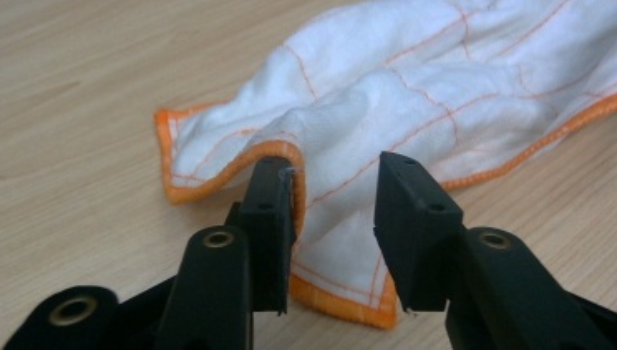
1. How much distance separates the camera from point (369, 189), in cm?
approx. 14.6 centimeters
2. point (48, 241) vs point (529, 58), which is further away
point (529, 58)
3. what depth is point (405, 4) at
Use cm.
approx. 19.3 centimeters
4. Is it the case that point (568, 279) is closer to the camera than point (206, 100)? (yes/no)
yes
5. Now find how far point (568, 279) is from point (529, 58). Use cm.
approx. 12.4 centimeters
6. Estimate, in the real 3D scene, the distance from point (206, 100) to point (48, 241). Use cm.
approx. 10.9 centimeters
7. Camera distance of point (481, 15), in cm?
approx. 19.6 centimeters
